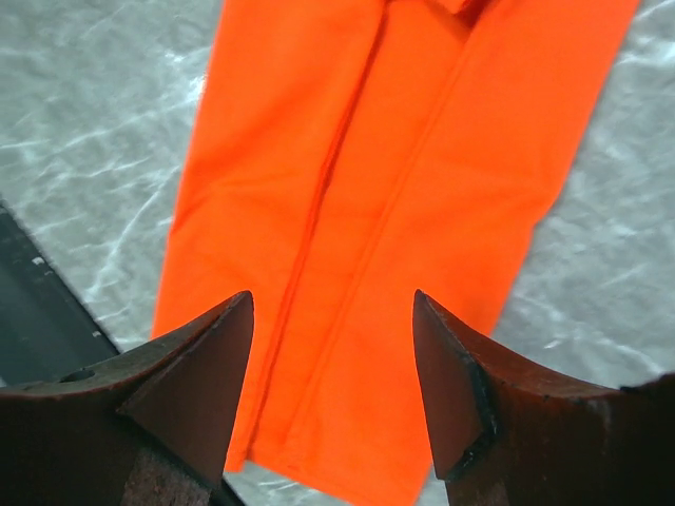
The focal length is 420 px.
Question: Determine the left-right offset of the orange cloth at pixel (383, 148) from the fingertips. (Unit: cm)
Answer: right by 2.9 cm

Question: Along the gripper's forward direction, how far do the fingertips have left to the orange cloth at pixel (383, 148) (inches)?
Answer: approximately 5.6 in

